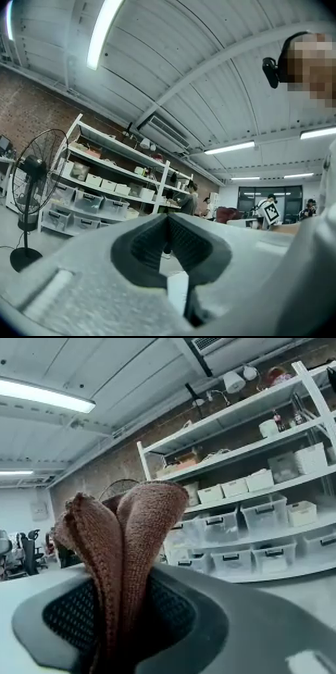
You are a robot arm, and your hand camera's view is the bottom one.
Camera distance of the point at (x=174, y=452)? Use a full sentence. The point at (x=174, y=452) is at a depth of 244 cm.
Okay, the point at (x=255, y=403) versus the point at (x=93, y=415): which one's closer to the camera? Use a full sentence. From the camera's viewpoint, the closer of the point at (x=255, y=403) and the point at (x=93, y=415) is the point at (x=255, y=403).
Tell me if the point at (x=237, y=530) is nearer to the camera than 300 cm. Yep
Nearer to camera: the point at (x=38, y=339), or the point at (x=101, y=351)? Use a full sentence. In this photo, of the point at (x=38, y=339) and the point at (x=101, y=351), the one closer to the camera is the point at (x=38, y=339).
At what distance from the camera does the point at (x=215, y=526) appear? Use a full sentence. The photo places the point at (x=215, y=526) at a depth of 167 cm.
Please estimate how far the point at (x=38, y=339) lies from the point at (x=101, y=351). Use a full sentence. In the real scene, the point at (x=38, y=339) and the point at (x=101, y=351) are separated by 67 cm, point to point.
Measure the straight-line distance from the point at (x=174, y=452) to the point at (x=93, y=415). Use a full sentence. Measured in 3D, the distance from the point at (x=174, y=452) to the point at (x=93, y=415) is 152 cm.
